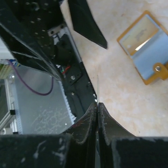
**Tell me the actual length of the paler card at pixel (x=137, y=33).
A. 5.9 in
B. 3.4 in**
B

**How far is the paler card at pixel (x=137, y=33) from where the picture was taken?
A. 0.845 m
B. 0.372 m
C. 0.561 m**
B

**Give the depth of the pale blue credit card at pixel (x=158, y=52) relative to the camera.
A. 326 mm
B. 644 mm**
A

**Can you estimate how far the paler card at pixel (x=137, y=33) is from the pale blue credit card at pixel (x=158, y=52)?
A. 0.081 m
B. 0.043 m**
A

